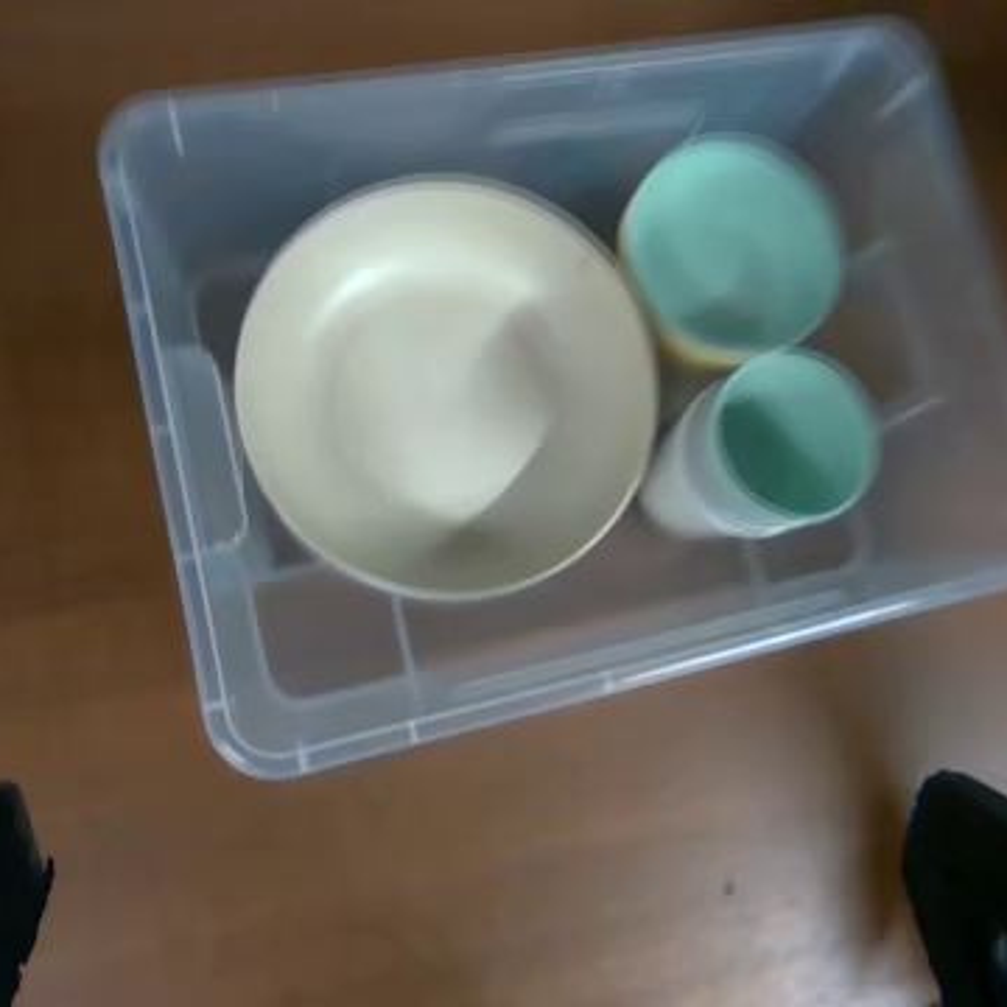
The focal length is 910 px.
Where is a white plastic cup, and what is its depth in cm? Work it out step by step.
Position in the image: (765, 465)
Opposite edges: (647, 478), (874, 416)
Span in pixels = sqrt((874 - 647)**2 + (478 - 416)**2) = 235 px
Physical span ~ 11.1 cm
Distance = focal length * physical span / span in pixels = 910 * 11.1 / 235 = 43.0 cm
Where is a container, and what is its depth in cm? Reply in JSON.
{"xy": [348, 672], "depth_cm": 47.4}
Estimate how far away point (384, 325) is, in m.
0.478
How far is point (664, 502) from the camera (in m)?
0.470
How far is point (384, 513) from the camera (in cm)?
46.4
